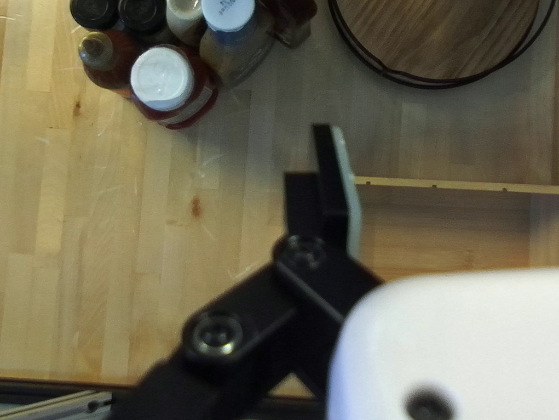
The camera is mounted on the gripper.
The white lid seen at (161, 73) width (inches)?
2.2

How far from the camera would you say the white lid seen at (161, 73) is (inches)?
19.4

